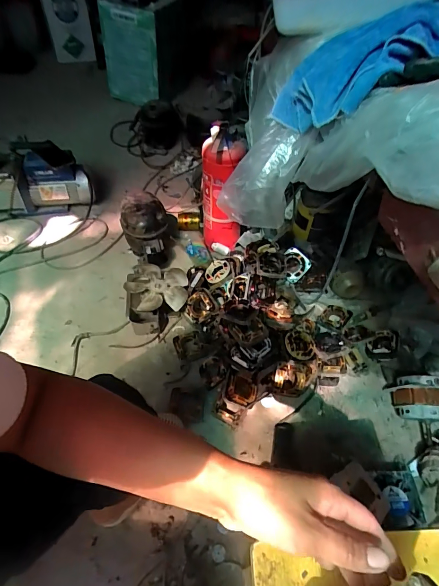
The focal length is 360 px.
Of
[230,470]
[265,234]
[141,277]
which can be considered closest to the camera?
[230,470]

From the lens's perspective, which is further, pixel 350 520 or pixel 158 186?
pixel 158 186

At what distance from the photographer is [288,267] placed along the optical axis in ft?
3.44

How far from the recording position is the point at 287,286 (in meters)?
1.00

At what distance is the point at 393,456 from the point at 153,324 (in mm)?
668

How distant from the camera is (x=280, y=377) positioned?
0.85 meters

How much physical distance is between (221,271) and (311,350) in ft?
1.07

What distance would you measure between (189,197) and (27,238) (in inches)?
23.04

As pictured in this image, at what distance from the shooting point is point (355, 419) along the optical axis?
88.6 cm

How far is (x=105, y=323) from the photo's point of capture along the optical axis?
1023mm

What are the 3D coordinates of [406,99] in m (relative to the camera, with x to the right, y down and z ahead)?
(0.204, -0.212, 0.389)

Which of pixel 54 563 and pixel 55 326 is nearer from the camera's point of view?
pixel 54 563

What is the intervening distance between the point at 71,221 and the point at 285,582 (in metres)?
1.24

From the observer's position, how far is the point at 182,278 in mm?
1062

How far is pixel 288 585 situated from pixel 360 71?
0.61 metres

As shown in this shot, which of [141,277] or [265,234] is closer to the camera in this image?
[141,277]

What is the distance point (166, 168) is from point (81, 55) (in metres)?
1.19

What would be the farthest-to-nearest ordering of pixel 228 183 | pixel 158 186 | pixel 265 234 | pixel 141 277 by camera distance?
pixel 158 186 > pixel 265 234 > pixel 141 277 > pixel 228 183

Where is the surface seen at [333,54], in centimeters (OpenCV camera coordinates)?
(16.8, -35.0, 52.3)

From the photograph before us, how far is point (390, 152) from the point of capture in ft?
1.35

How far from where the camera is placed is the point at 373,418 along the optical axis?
2.909 ft

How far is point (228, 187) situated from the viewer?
677 millimetres

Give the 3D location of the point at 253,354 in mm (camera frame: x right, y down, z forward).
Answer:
(83, 152, 878)
